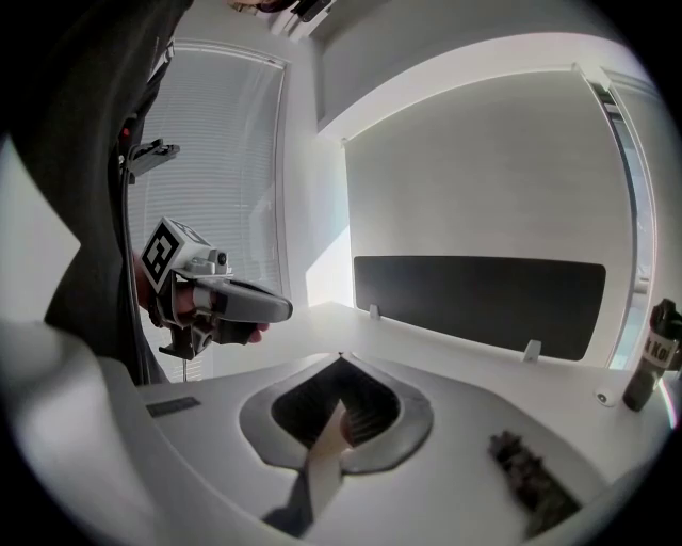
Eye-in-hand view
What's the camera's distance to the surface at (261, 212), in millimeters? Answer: 681 mm
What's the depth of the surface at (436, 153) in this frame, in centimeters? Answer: 51.6 cm
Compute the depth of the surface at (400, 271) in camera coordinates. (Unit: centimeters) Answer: 52.0 cm
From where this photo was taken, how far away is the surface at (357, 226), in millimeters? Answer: 884 mm
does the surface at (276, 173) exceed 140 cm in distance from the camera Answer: No
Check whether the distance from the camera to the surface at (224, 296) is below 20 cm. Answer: Yes
